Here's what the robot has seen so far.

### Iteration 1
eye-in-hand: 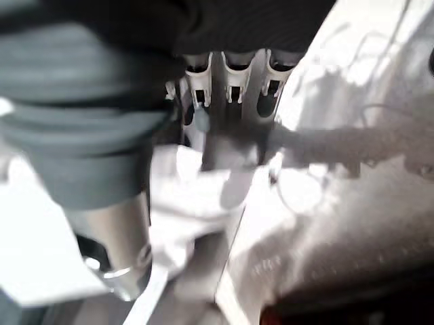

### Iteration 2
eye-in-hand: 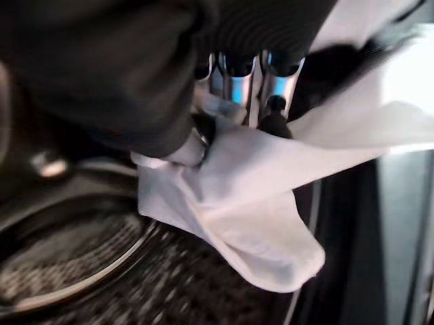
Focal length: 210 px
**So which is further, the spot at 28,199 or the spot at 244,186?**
The spot at 28,199

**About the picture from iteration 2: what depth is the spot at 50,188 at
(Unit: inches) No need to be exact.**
5 inches

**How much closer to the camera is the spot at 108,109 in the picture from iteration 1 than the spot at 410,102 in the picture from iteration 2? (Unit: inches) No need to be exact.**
3 inches

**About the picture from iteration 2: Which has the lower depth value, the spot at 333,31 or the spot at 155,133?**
The spot at 155,133

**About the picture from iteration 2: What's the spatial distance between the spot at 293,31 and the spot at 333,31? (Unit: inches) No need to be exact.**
4 inches

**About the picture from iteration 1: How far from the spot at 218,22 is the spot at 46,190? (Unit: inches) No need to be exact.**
3 inches

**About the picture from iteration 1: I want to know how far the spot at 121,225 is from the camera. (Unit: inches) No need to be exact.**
3 inches

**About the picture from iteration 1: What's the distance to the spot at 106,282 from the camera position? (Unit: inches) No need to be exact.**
3 inches

